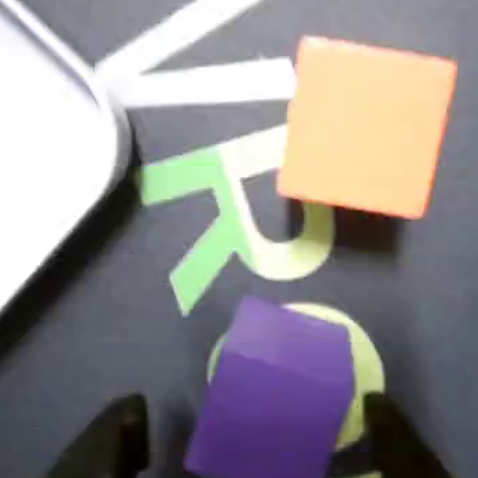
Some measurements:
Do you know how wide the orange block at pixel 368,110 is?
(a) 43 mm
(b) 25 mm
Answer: (b) 25 mm
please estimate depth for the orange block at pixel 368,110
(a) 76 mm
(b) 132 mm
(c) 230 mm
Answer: (a) 76 mm
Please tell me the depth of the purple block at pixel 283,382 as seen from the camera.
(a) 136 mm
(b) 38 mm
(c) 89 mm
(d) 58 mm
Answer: (c) 89 mm
